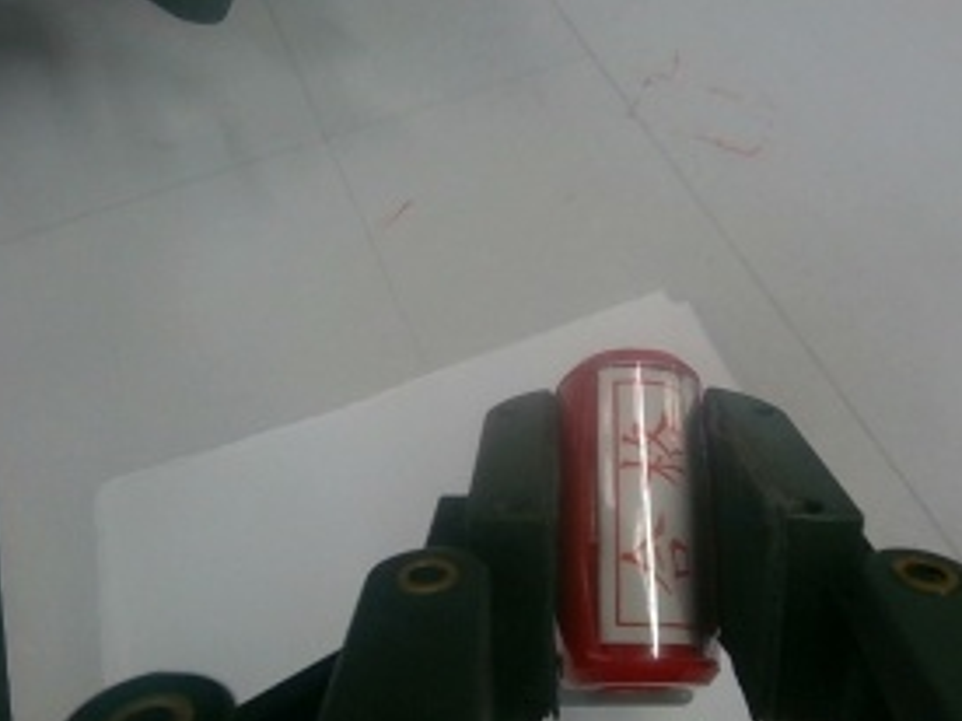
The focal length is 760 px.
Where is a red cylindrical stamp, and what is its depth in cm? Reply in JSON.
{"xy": [631, 607], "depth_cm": 9.1}
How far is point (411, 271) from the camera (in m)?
0.211
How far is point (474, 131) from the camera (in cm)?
23.7
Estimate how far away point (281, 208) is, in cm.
22.3
